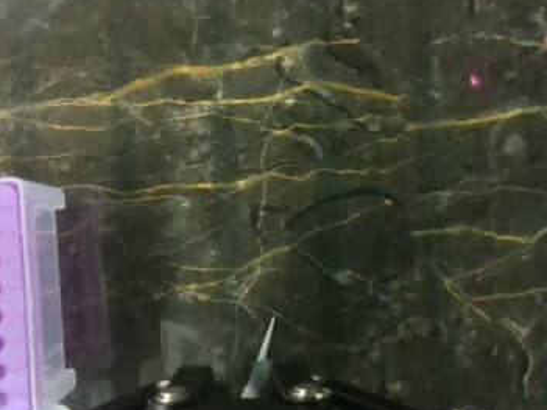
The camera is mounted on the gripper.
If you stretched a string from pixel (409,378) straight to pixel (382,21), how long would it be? 13.8 cm
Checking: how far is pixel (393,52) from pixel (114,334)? 15.5 cm
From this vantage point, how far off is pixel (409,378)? 27.3 cm
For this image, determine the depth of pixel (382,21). 27.6 cm
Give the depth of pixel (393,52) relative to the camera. 27.5 cm
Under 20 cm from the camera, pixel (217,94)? no
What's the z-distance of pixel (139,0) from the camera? 27.9 cm
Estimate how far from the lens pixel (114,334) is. 27.6 cm
